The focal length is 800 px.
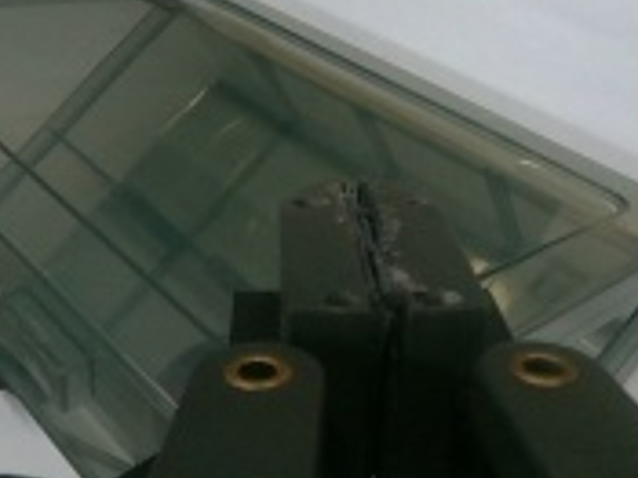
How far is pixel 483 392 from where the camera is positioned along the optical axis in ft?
0.246

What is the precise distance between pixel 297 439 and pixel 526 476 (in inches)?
0.76

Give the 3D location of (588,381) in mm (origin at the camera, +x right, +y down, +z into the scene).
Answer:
(26, 14, 76)

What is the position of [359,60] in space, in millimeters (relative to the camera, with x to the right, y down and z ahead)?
(14, -64, 288)

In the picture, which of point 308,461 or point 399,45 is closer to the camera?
point 308,461

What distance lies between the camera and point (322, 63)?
28.1cm

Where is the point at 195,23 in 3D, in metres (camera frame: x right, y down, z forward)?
(-0.045, -0.078, 0.288)

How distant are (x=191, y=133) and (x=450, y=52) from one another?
0.096 meters

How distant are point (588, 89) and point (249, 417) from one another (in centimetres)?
21.6

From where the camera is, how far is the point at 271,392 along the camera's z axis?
74 mm

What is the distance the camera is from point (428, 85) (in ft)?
0.909

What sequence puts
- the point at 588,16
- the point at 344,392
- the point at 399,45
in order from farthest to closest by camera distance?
the point at 399,45, the point at 588,16, the point at 344,392

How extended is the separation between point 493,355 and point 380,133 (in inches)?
7.49

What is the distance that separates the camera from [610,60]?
259 mm

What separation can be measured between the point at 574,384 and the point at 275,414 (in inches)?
1.12

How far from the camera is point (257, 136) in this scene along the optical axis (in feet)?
0.914

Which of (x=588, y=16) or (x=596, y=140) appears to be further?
(x=588, y=16)

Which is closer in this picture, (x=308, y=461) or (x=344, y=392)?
(x=308, y=461)

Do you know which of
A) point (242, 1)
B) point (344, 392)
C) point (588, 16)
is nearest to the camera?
point (344, 392)

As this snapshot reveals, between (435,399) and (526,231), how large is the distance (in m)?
0.146

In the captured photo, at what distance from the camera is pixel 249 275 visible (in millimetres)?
237

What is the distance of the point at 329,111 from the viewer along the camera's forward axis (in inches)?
10.77

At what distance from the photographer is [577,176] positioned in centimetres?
23.3
